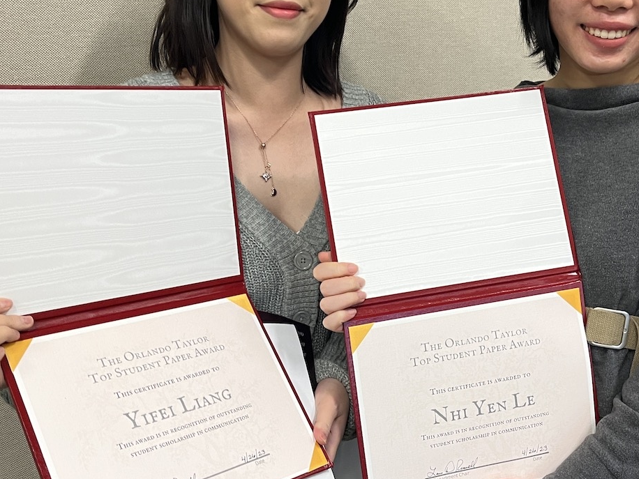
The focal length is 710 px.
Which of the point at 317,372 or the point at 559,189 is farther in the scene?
the point at 317,372

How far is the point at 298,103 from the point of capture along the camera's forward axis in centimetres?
112

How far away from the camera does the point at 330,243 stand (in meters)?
0.85

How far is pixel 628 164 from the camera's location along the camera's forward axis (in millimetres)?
851

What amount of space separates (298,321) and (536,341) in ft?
1.13

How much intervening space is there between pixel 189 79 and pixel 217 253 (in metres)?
0.31

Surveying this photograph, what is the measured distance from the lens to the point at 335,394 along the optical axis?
3.20 feet

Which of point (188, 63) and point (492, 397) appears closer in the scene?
point (492, 397)

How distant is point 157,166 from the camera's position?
0.87 metres

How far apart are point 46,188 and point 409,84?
2.84 feet

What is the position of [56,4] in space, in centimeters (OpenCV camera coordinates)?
(-43, -39, 119)

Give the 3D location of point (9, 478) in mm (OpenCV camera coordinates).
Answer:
(-550, 425, 1346)

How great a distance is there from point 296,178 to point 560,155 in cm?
38

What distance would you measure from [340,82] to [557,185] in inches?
18.1

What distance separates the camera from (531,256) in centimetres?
85

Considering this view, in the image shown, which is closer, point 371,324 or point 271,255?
point 371,324

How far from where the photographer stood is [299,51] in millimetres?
1088

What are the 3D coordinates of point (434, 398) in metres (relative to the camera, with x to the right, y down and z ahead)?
(0.14, 0.19, 0.85)

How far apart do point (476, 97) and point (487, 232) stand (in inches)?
6.6

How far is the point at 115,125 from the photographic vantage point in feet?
2.77

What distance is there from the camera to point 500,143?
0.86m
